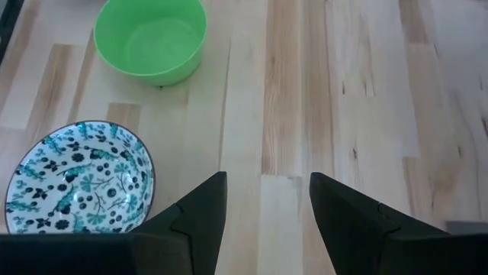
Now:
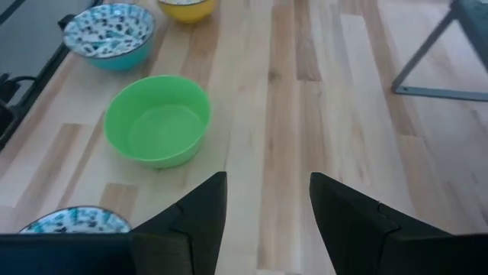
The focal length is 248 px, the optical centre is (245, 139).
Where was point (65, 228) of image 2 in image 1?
[77, 143]
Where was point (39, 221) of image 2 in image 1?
[51, 135]
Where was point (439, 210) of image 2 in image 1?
[439, 117]
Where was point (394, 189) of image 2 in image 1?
[397, 99]
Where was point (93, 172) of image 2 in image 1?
[94, 92]
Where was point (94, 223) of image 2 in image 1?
[104, 137]
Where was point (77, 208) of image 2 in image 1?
[84, 123]
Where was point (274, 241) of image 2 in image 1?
[277, 149]
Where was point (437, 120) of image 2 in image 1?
[453, 24]
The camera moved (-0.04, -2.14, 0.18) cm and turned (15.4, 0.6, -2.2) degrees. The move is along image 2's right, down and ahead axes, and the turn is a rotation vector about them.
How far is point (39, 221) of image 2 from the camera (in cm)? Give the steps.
In image 1: (51, 135)
Lens distortion: small
With the camera's turn undone = (51, 135) rotated by (-15.4, -0.6, 2.2) degrees = (40, 195)
Shift in y = 195 - 221 = -26 px
Pixels from centre = 195 - 139 = 56 px
Depth = (focal length * move down - pixels from centre * move ahead) / shift = (248 * (-2.14) - 56 * 0.18) / (-26) = (-530.72 - 10.08) / (-26) = -540.8 / (-26) = 20.8 cm
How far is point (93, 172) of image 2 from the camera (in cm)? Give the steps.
In image 1: (94, 92)
Lens distortion: small
With the camera's turn undone = (94, 92) rotated by (-15.4, -0.6, 2.2) degrees = (94, 153)
Shift in y = 153 - 172 = -19 px
Pixels from centre = 153 - 139 = 14 px
Depth = (focal length * move down - pixels from centre * move ahead) / shift = (248 * (-2.14) - 14 * 0.18) / (-19) = (-530.72 - 2.52) / (-19) = -533.24 / (-19) = 28.1 cm
